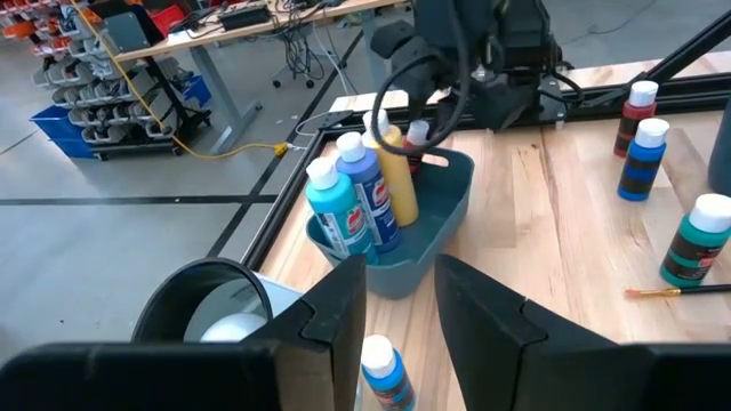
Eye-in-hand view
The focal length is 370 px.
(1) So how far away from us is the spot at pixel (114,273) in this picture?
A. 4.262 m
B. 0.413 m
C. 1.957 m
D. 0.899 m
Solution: C. 1.957 m
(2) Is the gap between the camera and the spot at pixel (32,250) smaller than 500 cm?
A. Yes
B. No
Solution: A. Yes
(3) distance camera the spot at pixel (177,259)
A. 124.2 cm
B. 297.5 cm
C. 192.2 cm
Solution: C. 192.2 cm
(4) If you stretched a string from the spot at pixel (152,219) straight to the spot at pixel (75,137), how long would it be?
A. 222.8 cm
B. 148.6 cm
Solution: B. 148.6 cm
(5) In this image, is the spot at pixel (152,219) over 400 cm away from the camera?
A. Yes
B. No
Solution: B. No
